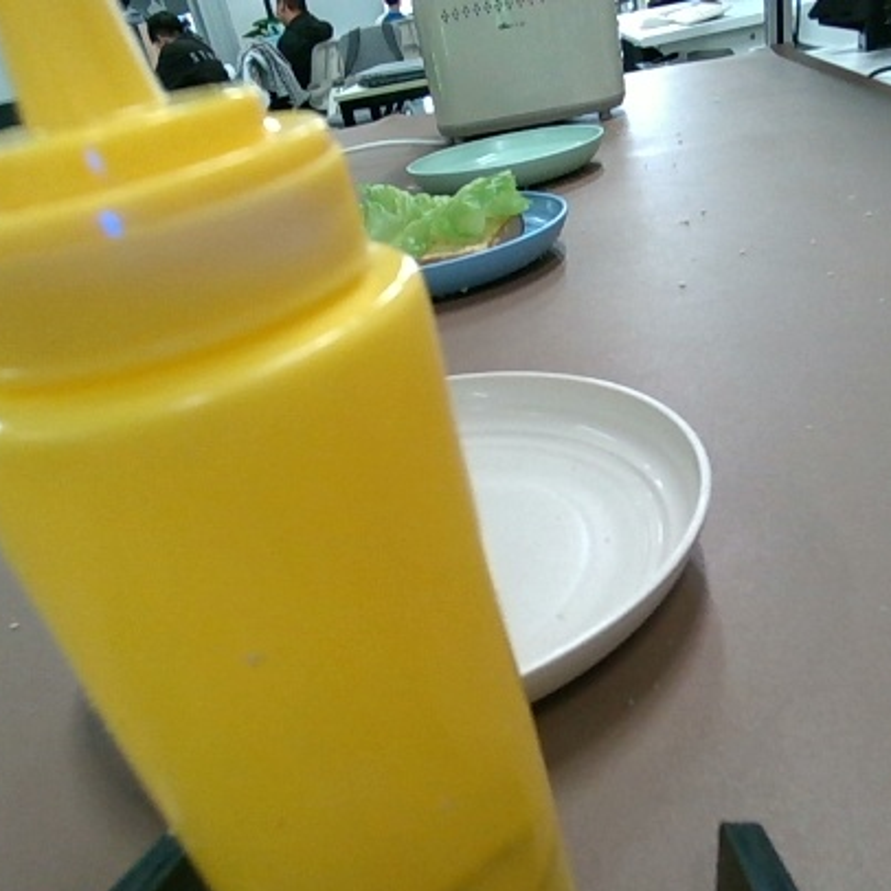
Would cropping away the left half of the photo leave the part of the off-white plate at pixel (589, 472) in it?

yes

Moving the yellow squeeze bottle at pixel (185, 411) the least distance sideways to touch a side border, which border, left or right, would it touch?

left

